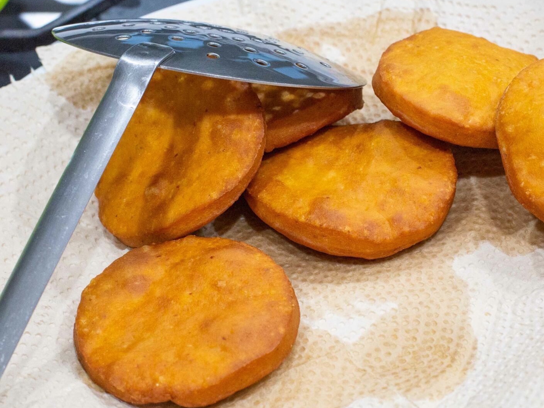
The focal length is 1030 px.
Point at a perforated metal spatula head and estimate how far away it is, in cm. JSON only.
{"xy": [213, 51], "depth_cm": 35.4}
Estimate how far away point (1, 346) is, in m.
0.31
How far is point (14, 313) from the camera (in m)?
0.31
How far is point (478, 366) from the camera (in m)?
0.34
